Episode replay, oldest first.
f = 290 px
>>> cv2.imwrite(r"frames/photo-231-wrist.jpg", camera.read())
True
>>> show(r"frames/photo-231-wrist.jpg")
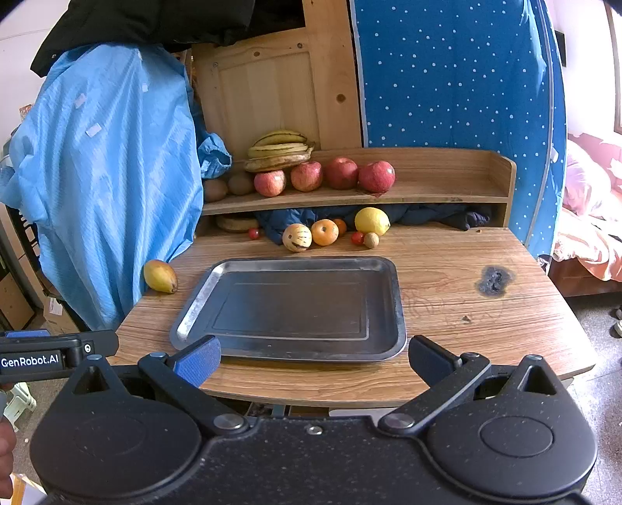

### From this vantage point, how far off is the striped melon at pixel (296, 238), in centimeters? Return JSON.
{"answer_cm": 49.2}

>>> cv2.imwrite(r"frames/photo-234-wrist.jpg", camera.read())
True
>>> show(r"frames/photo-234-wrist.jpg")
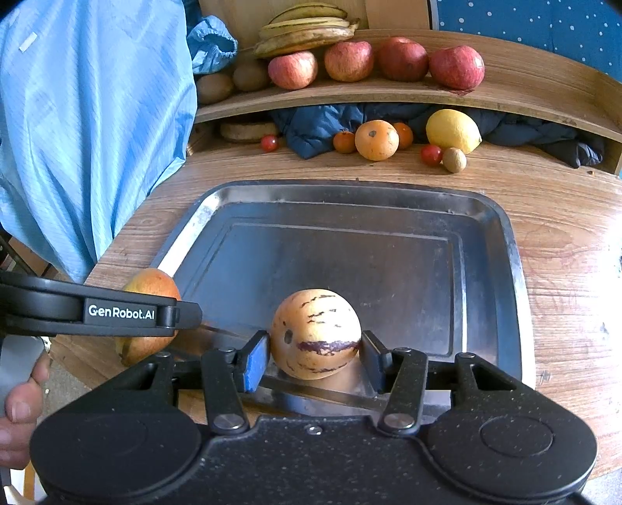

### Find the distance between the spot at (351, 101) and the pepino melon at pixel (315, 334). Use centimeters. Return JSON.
{"answer_cm": 29.7}

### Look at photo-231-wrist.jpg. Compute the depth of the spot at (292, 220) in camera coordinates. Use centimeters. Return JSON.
{"answer_cm": 55.4}

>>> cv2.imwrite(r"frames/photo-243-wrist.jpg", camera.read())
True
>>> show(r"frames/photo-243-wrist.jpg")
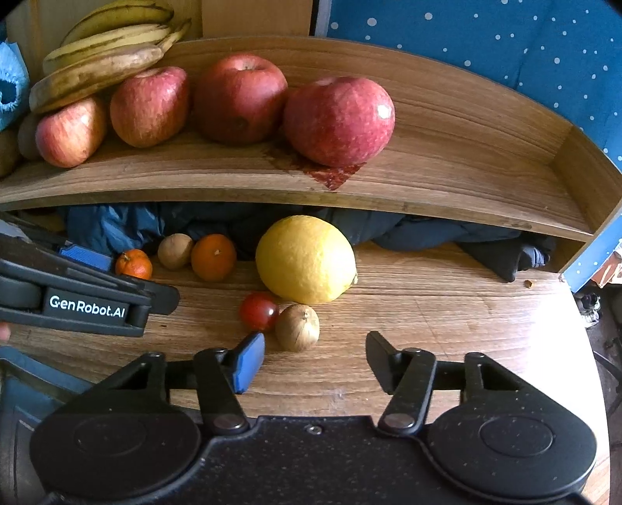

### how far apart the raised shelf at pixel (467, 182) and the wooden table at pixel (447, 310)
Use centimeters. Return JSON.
{"answer_cm": 10.0}

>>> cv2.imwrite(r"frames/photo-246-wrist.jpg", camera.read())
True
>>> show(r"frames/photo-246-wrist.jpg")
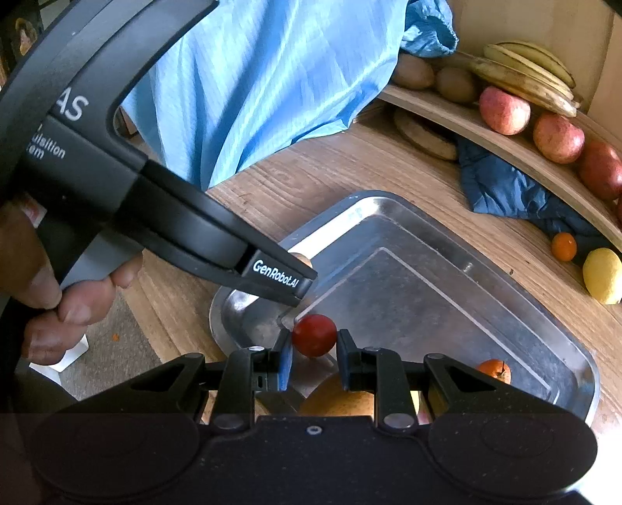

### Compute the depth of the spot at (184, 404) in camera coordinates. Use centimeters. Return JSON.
{"answer_cm": 6.2}

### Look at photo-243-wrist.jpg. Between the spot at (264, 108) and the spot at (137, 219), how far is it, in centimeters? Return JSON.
{"answer_cm": 11.6}

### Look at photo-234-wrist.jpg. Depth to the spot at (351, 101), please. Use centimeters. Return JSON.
{"answer_cm": 30.6}

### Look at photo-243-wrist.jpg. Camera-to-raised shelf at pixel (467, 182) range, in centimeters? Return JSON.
{"answer_cm": 19.3}

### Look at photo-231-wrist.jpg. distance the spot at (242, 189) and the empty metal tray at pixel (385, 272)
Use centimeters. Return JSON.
{"answer_cm": 35.3}

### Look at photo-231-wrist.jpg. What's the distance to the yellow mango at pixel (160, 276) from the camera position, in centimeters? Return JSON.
{"answer_cm": 43.5}

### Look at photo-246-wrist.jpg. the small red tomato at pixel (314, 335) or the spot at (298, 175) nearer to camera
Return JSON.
{"answer": "small red tomato at pixel (314, 335)"}

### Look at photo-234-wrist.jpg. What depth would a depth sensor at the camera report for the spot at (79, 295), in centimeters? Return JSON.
{"answer_cm": 10.1}

